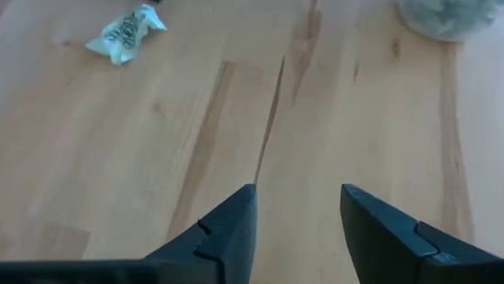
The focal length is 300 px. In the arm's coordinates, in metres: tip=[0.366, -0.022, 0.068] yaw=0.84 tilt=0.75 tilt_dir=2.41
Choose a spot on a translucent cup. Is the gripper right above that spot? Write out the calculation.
Translucent cup: at (448, 10)
Going straight down, the gripper lands at: (294, 229)
Offset right in the picture: about 0.108 m
Offset up in the picture: about 0.144 m
Picture right, in the arm's axes = (cos(yaw), sin(yaw)) = (cos(0.84), sin(0.84)) = (0.667, 0.745)
Picture up, in the arm's axes = (-sin(yaw), cos(yaw)) = (-0.745, 0.667)
Move = offset right * picture right + offset up * picture up = 0.108 * (0.667, 0.745) + 0.144 * (-0.745, 0.667) = (-0.035, 0.177) m
Goal = tip + move = (0.366, -0.022) + (-0.035, 0.177) = (0.331, 0.155) m
Length of the move = sqrt((-0.035)^2 + 0.177^2) = 0.180 m
Lined up (within 0.02 m)? 0.180 >= 0.02, so no
